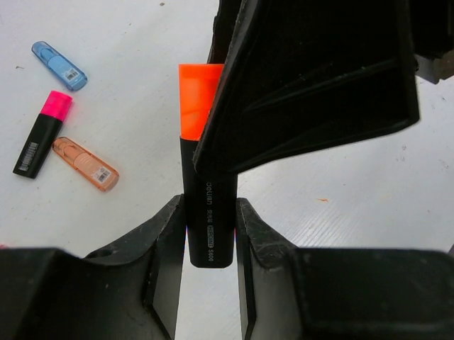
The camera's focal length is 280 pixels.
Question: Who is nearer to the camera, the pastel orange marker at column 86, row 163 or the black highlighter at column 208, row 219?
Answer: The black highlighter

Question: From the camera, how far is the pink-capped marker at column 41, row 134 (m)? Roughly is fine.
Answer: 0.31m

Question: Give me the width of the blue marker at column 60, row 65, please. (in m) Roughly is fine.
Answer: 0.02m

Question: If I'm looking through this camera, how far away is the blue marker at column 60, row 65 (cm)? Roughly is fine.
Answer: 34cm

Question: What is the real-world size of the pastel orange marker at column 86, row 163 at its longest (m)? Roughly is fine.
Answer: 0.09m

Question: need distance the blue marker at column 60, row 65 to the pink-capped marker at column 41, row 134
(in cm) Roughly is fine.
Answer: 9cm

